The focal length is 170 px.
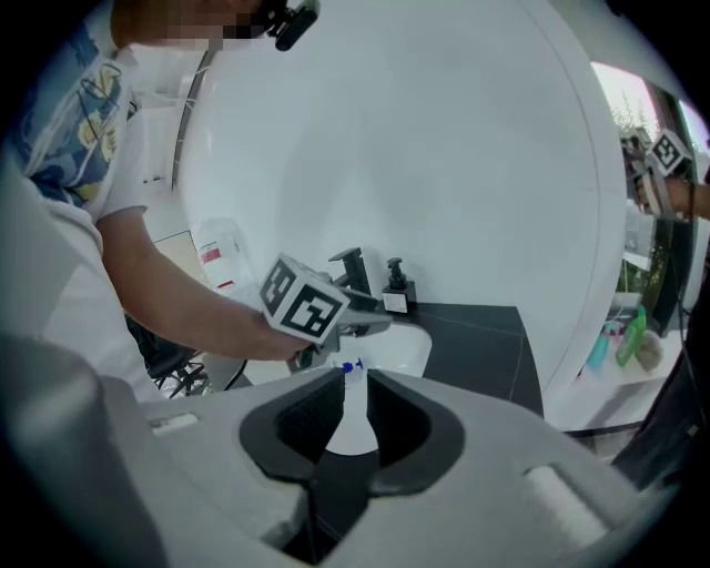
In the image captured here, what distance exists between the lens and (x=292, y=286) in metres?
0.158

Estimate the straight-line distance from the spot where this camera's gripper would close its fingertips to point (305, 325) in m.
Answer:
0.083

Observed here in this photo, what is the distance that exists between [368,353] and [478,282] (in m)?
0.334

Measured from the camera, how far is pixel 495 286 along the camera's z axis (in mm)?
328

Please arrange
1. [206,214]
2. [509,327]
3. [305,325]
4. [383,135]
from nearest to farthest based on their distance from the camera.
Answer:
[305,325], [509,327], [383,135], [206,214]

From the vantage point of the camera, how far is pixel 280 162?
1.635 feet

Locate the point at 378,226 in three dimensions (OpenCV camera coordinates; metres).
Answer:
(0.062, -0.156, 0.432)

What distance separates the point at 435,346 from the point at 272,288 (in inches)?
11.64

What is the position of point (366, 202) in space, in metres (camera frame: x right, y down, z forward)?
(0.030, -0.220, 0.418)

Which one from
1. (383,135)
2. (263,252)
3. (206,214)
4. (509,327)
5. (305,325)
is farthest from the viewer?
(206,214)

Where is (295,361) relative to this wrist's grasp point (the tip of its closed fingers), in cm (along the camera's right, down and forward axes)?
(-8.3, 6.1, 12.5)

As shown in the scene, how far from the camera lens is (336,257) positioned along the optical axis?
16.59 inches

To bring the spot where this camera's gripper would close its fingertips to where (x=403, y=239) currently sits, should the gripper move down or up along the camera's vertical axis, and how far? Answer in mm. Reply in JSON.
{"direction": "up", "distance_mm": 171}

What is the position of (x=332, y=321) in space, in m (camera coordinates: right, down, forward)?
(-0.027, 0.042, 0.188)

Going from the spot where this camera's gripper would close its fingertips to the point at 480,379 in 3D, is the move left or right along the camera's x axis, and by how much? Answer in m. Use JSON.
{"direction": "right", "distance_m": 0.197}

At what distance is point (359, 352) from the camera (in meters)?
0.447

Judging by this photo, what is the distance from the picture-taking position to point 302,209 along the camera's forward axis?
53.9 cm

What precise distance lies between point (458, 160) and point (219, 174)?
50.91 inches

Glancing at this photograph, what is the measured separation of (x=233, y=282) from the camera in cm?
93.1

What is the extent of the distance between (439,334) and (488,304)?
0.552 feet

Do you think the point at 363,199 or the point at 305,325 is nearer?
the point at 305,325

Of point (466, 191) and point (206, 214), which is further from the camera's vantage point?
point (206, 214)

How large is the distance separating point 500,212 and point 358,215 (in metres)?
0.346

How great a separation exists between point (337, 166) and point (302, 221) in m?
0.232

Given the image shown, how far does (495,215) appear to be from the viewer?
27.4 centimetres

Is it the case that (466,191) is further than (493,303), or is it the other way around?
(493,303)

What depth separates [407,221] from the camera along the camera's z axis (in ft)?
1.266
